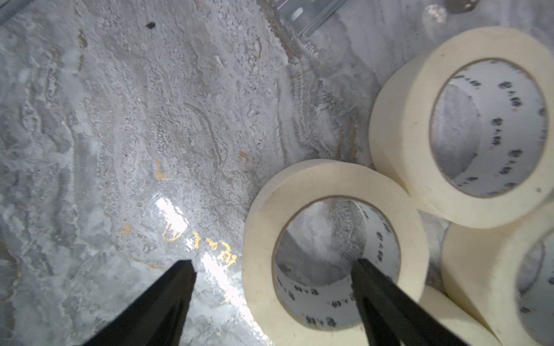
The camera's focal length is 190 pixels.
1. depth from camera for point x=223, y=294
Answer in cm. Return JSON.
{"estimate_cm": 14.9}
2. How far away from the viewer does point x=291, y=291 sit, in cm? Return JSON.
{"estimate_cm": 13.9}
3. what is distance of point x=465, y=114 to the camera
Answer in cm. Return JSON.
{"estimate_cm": 15.5}
4. What's the range from the camera to point x=398, y=262, in cm? Return JSON.
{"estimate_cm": 12.1}
